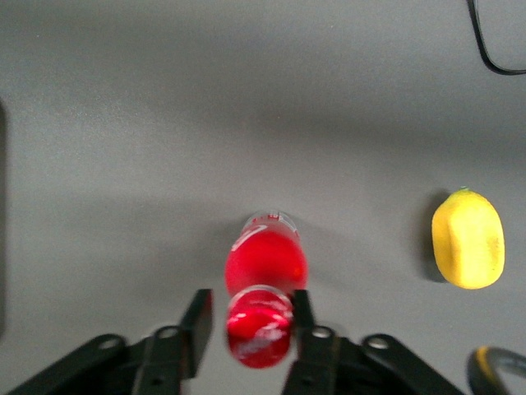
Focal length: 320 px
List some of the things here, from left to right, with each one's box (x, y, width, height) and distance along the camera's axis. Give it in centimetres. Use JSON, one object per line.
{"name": "red soda bottle", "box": [225, 211, 83, 158], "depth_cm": 16.3}
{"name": "yellow lemon", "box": [431, 188, 74, 102], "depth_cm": 25.5}

